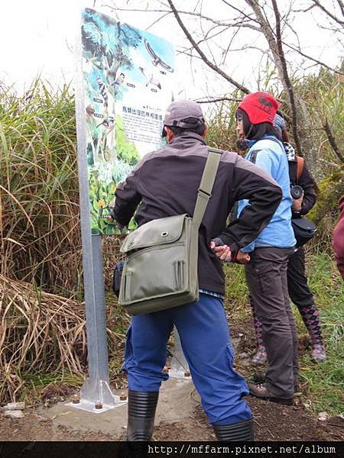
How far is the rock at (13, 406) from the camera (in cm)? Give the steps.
Edge pixels: (3, 407), (25, 406)
Real size ≈ 13.9 cm
Size in pixels = √((25 − 3)² + (407 − 406)²) = 22 px
Focal length ≈ 550 px
Distance from the camera = focal length × real size ÷ size in pixels = 550 × 13.9 ÷ 22 = 347.5 cm
